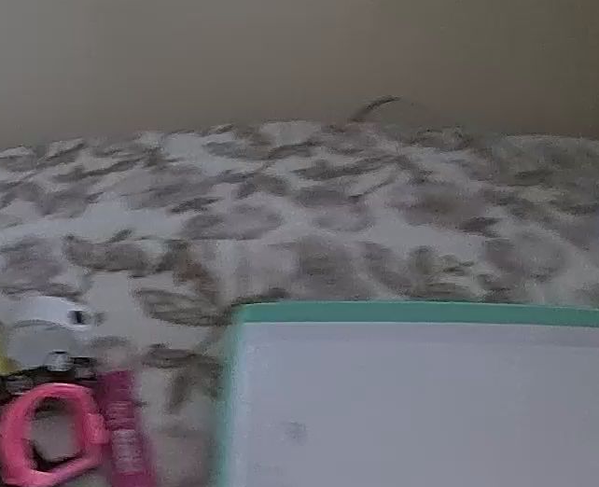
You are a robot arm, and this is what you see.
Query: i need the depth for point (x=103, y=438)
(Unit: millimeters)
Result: About 271 mm.
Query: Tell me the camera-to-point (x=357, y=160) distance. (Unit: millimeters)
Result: About 481 mm.
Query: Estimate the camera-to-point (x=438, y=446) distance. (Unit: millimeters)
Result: About 277 mm.
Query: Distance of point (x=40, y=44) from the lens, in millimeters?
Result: About 504 mm.
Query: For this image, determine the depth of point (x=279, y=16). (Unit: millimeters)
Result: About 508 mm.
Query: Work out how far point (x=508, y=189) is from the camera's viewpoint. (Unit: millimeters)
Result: About 460 mm.
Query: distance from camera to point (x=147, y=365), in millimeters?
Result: About 318 mm.
